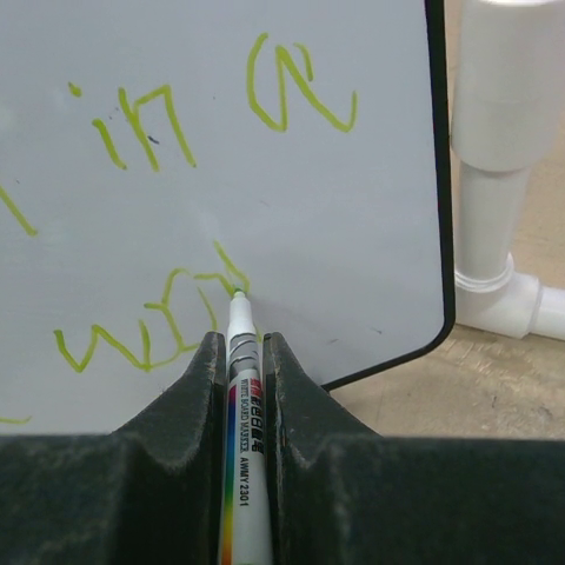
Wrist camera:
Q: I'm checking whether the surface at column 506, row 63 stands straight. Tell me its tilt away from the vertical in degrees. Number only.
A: 1
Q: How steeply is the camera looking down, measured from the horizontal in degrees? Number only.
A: 56
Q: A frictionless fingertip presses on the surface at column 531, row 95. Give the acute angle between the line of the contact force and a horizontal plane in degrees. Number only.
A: 3
